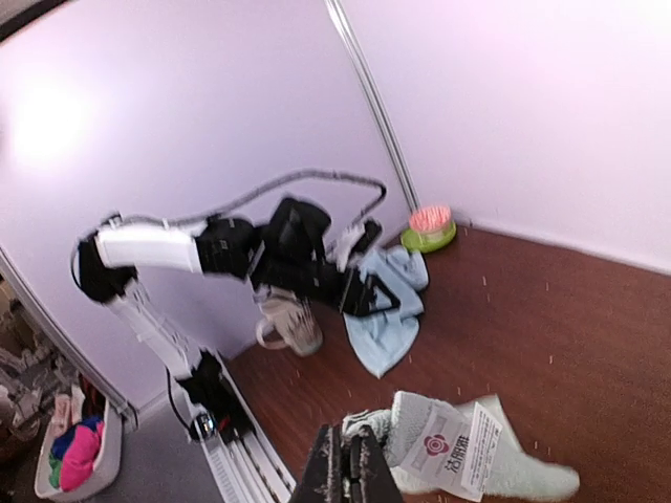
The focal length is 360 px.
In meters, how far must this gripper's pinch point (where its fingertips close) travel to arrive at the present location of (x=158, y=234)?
0.430

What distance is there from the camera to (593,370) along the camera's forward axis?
0.427 meters

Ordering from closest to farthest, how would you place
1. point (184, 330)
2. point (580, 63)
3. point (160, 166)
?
point (580, 63) → point (160, 166) → point (184, 330)

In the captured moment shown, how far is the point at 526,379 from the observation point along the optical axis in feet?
1.565

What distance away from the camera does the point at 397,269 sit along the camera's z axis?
0.768 m

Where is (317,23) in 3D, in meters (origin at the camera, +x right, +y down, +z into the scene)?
(-0.063, -0.598, 0.811)

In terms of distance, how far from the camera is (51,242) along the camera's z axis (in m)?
0.587

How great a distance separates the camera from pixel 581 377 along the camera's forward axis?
430 mm

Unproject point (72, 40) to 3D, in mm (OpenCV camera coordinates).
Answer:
(-568, -443, 511)

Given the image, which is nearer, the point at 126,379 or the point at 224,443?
the point at 224,443

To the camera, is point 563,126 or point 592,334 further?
point 563,126

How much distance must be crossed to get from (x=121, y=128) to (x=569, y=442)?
970 mm

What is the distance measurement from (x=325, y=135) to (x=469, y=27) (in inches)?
18.11

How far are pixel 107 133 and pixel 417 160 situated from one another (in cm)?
80.3

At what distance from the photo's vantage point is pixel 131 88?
0.617 m

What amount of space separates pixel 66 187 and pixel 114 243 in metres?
0.318

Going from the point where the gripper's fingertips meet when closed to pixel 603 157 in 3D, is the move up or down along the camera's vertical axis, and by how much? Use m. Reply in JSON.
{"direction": "up", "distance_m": 0.225}

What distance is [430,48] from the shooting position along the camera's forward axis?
2.306ft

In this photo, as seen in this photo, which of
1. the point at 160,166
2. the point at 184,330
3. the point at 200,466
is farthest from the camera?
the point at 184,330

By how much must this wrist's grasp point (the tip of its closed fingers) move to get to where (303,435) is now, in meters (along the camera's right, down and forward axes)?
(-0.067, 0.270, 0.469)

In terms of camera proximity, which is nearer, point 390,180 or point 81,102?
point 81,102

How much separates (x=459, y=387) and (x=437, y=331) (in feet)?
0.462

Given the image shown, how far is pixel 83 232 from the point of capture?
627 mm

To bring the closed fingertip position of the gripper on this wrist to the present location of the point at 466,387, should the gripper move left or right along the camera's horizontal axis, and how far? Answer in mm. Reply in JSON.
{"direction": "right", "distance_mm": 199}

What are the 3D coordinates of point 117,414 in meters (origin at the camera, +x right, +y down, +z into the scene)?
(-0.566, 0.420, 0.714)

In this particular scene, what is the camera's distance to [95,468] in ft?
1.672

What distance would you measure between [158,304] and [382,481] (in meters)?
0.825
